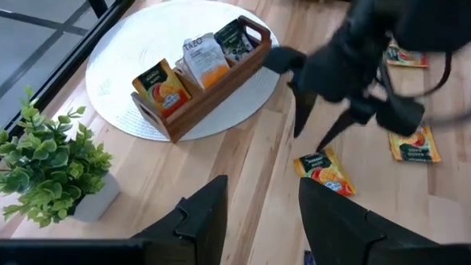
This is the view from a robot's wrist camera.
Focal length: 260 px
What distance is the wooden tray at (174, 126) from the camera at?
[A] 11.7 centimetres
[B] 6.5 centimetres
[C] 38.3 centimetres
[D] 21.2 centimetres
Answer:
C
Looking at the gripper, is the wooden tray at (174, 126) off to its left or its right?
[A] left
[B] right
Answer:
A
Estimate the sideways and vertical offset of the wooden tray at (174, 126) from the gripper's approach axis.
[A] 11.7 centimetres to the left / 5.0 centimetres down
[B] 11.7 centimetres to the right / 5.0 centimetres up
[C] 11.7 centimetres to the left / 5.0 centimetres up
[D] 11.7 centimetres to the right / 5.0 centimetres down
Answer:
A
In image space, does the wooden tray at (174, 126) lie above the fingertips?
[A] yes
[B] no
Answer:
A
